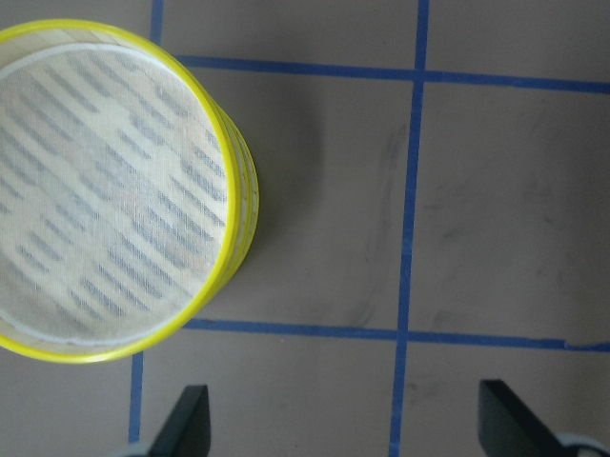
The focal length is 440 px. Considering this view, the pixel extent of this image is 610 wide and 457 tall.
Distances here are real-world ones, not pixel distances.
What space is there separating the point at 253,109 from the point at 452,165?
189 millimetres

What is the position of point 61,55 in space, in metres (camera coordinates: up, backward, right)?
(0.117, -0.302, -0.172)

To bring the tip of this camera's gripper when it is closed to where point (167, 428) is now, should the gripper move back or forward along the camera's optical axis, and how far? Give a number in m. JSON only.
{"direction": "back", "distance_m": 0.044}

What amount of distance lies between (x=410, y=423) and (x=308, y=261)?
182mm

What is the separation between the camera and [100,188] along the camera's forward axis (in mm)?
319

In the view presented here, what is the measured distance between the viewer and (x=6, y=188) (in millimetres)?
317

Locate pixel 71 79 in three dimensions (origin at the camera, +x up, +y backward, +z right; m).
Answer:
(0.104, -0.313, -0.171)

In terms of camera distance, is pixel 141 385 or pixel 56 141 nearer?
pixel 56 141

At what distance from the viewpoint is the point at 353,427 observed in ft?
1.362

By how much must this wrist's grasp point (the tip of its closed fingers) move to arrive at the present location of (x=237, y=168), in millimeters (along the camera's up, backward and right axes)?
(97, -125, -58)

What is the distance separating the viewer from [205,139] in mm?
312

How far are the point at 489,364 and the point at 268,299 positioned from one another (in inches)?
8.53

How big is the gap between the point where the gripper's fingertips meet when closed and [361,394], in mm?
276

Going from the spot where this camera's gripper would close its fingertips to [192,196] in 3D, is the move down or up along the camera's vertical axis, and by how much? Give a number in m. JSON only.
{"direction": "up", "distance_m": 0.081}

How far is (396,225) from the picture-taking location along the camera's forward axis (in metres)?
0.407

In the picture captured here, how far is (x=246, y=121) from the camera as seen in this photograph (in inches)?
15.80

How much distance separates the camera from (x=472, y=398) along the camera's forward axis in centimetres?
41.5

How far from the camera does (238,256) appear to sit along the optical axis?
12.92 inches

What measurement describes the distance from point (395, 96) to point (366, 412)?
296 millimetres

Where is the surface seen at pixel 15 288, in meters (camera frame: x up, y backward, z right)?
(-0.046, -0.318, -0.214)

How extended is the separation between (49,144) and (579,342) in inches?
19.05

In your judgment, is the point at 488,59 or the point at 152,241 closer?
the point at 152,241

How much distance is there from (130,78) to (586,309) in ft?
1.447

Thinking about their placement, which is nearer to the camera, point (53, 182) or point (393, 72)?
point (53, 182)

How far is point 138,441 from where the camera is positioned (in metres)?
0.414
